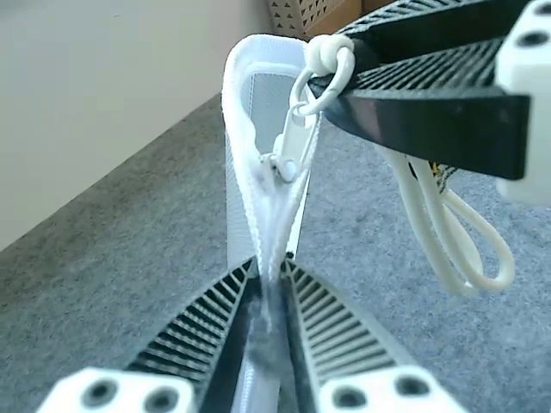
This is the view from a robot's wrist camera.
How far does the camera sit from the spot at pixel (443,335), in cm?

The spot at pixel (443,335) sits about 33.4 centimeters away.

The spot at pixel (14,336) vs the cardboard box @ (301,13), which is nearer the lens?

The spot at pixel (14,336), by the look of it.

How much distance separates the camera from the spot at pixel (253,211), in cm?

13.8 centimeters from the camera.

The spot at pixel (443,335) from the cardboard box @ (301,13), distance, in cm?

roughly 67.2 centimeters

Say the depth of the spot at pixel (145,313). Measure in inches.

I'd say 16.4 inches.

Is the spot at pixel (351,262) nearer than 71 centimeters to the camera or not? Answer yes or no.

yes

